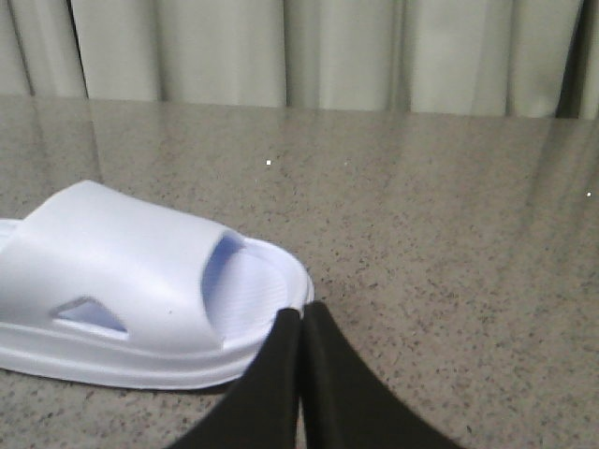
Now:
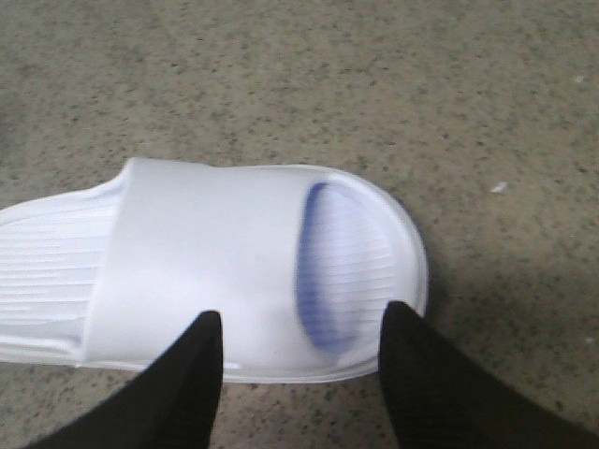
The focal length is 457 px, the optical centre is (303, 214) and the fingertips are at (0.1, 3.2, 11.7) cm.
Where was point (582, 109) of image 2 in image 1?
[432, 254]
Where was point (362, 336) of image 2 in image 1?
[249, 332]
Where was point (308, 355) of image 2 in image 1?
[200, 321]
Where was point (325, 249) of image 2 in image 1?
[231, 285]
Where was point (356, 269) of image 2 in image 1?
[254, 301]
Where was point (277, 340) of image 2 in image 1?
[175, 303]
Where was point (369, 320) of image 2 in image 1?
[256, 327]
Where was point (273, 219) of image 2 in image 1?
[190, 242]
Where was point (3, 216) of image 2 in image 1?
out of view
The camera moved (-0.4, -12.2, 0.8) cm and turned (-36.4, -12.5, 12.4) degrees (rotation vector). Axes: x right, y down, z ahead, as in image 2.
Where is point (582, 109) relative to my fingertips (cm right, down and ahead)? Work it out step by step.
Same point in image 1: (432, 254)
Lens distortion: small
Corrected for the turn = (432, 254) rotated by (36.4, 12.5, -12.4) degrees = (561, -133)
Parallax in y = -133 - 109 = -242 px
Pixels from centre = -133 - 214 = -347 px
Depth = (focal length * move down - pixels from centre * move ahead) / parallax = (457 * (-12.2) - (-347) * 0.8) / (-242) = (-5575.4 - (-277.6)) / (-242) = -5297.8 / (-242) = 21.9 cm
Right of the camera: about 13.2 cm
Down from the camera: about -5.0 cm
From the fingertips = (right, down, depth) - fingertips = (13.2, -5.0, 21.9) - (0.1, 3.2, 11.7) = (13.1, -8.2, 10.2) cm
Would the fingertips close on that exact spot? no
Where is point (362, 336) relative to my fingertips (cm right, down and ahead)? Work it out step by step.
Same point in image 1: (249, 332)
Lens distortion: small
Corrected for the turn = (249, 332) rotated by (36.4, 12.5, -12.4) degrees = (346, 29)
Parallax in y = 29 - 336 = -307 px
Pixels from centre = 29 - 214 = -185 px
Depth = (focal length * move down - pixels from centre * move ahead) / parallax = (457 * (-12.2) - (-185) * 0.8) / (-307) = (-5575.4 - (-148)) / (-307) = -5427.4 / (-307) = 17.7 cm
Right of the camera = (x - centre x) * depth / focal length = (362 - 303) * 17.7 / 457 = 2.3 cm
Down from the camera = (y - centre y) * depth / focal length = (336 - 214) * 17.7 / 457 = 4.7 cm
From the fingertips = (right, down, depth) - fingertips = (2.3, 4.7, 17.7) - (0.1, 3.2, 11.7) = (2.2, 1.5, 6.0) cm
Would the fingertips close on that exact spot? no
